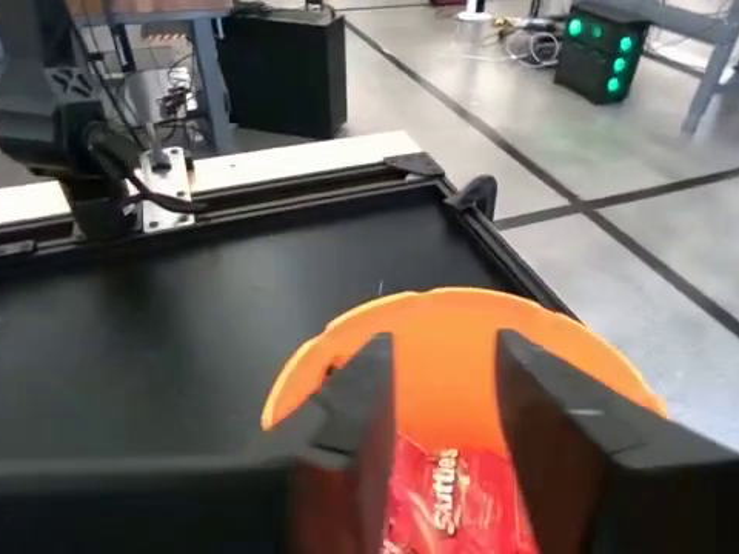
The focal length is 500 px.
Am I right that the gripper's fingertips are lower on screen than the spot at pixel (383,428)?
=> no
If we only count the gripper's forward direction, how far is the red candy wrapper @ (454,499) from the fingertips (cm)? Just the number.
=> 12.1
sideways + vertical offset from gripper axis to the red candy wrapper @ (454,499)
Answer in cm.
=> 2.3 to the right, 16.1 down
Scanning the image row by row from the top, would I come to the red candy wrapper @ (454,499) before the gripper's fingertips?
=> no
